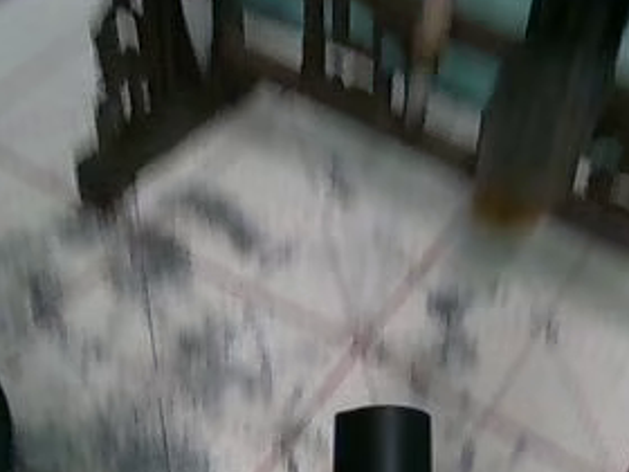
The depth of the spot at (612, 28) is 218mm.
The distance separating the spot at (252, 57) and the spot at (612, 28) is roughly 141mm.
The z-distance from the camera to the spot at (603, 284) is 336mm.
